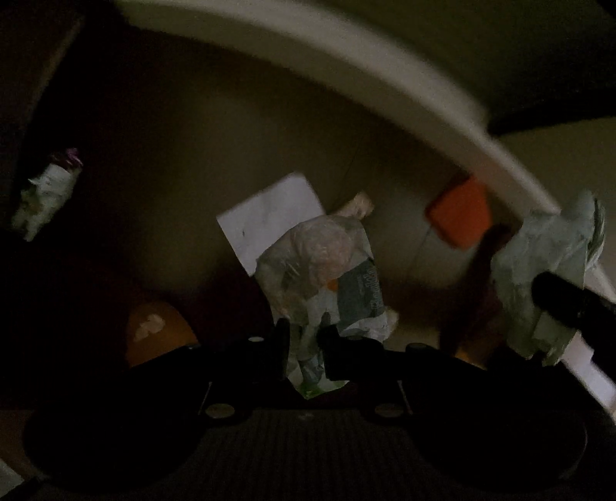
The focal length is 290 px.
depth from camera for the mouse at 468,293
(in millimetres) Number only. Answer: mouse not found
Straight-line distance, the surface at 220,100 to the surface at 252,78 (millimetres)? Number only. Answer: 50
Measure the straight-line distance from the surface at 168,86 to the surface at 349,132. (in millimetres) Number only. Answer: 255
How far away from the viewer does the floor at 185,162 sit (millimetres)? Number only. Answer: 335
